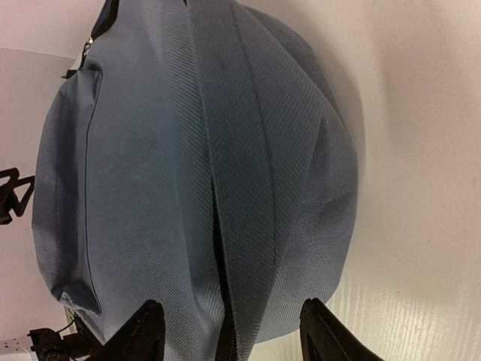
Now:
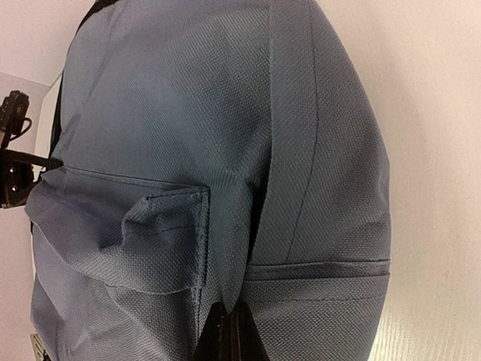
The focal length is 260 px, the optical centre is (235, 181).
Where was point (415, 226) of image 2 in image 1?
[436, 121]
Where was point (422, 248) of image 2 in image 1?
[446, 146]
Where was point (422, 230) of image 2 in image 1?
[444, 126]
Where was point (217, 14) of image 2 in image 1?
out of view
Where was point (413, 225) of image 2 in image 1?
[433, 120]
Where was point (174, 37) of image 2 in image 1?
out of view
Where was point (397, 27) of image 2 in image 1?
out of view
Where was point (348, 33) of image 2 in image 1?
out of view
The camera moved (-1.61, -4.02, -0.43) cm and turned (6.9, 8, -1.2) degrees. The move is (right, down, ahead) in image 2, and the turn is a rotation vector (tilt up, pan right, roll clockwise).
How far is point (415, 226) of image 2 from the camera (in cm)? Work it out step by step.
Match in image 1: (436, 121)
Lens distortion: too large to triangulate
Estimated depth ≈ 12.0 cm
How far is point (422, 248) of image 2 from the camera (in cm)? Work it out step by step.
Match in image 1: (446, 146)
Lens distortion: too large to triangulate
Estimated depth ≈ 11.7 cm
